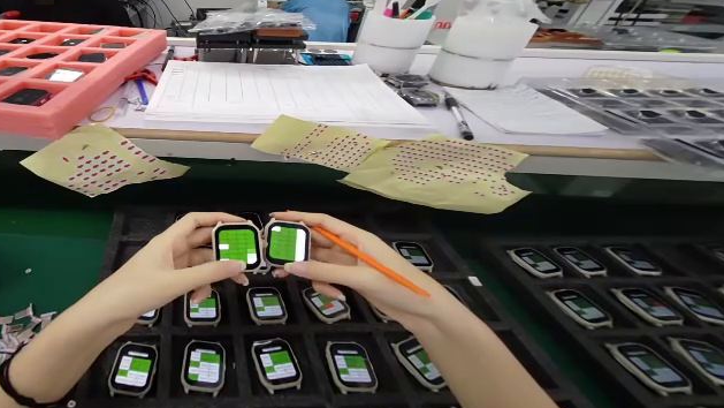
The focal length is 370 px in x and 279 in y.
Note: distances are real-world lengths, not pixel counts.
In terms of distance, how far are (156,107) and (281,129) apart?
0.144 meters

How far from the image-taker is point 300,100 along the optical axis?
16.46 inches

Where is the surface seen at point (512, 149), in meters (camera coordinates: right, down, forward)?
(0.140, -0.077, 0.451)

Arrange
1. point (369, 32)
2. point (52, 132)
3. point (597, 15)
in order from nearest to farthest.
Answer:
point (52, 132) < point (369, 32) < point (597, 15)

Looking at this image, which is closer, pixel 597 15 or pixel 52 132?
pixel 52 132

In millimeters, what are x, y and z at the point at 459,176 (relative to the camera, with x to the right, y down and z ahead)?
(97, -43, 471)

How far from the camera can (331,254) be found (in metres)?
0.356

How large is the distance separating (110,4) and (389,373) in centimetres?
122.0

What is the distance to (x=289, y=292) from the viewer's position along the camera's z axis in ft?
1.507

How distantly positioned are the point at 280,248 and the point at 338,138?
0.496 feet

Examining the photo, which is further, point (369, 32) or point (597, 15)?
point (597, 15)

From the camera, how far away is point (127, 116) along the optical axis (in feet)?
1.025

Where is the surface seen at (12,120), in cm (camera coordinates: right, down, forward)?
(-29.5, -8.5, 23.2)

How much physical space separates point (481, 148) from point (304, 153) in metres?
0.173

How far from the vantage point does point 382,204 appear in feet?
2.132

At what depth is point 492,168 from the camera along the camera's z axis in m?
0.471

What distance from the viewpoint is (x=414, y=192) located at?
0.484 metres

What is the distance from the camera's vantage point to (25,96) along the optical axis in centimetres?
25.3

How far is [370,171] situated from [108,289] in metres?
0.300

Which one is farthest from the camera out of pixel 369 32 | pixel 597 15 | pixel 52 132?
pixel 597 15

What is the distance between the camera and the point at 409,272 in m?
0.328

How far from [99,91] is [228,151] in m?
0.171

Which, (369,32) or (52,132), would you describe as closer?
(52,132)
